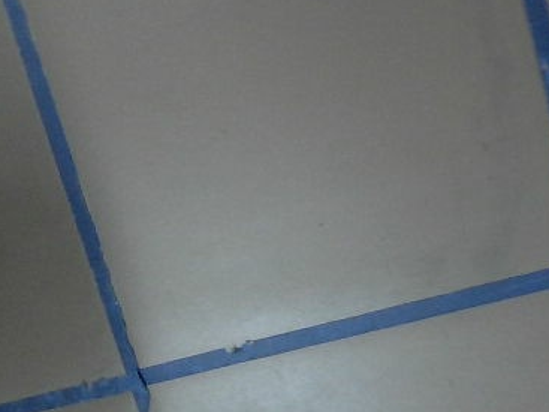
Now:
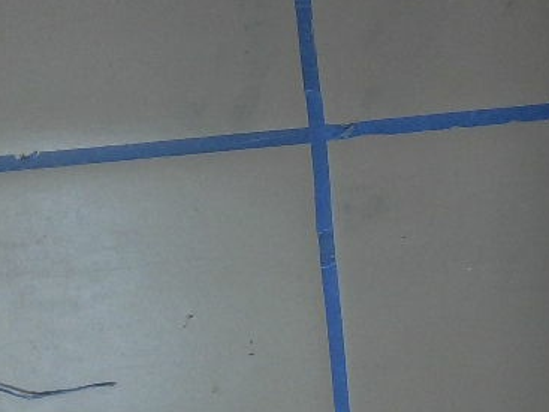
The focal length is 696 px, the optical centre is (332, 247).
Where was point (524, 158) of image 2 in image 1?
out of view
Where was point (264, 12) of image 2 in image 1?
[506, 124]
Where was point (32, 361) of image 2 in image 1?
out of view
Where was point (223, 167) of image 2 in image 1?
[480, 326]
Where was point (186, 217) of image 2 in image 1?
[440, 394]
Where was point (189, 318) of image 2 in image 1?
out of view
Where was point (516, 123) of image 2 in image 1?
out of view
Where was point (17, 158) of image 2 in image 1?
[228, 351]
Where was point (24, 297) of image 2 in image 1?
out of view
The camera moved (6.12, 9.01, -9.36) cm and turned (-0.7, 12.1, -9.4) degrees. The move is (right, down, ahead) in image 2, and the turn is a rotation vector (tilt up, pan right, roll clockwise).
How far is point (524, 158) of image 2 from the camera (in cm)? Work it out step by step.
Match in image 1: out of view, so can't triangulate
Depth: about 44.0 cm
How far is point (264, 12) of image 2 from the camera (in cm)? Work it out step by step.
Match in image 1: (506, 124)
Lens distortion: small
With the camera's turn undone = (506, 124) rotated by (0.7, -12.1, 9.4) degrees = (374, 137)
Disparity in y = 137 - 12 = 125 px
Pixels from centre = 137 - 247 = -110 px
Depth = (focal length * move down - pixels from centre * move ahead) / disparity = (696 * 9.01 - (-110) * (-9.36)) / 125 = (6270.96 - 1029.6) / 125 = 5241.36 / 125 = 41.9 cm
